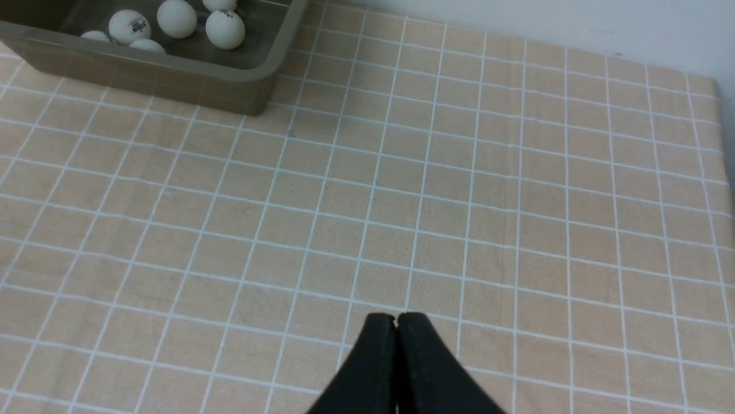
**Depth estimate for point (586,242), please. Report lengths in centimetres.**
~50 centimetres

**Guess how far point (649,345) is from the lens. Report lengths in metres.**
~0.46 metres

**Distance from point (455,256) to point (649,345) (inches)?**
~7 inches

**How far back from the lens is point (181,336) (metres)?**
~0.43 metres

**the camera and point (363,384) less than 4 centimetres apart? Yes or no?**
no

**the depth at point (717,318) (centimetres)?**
~47 centimetres

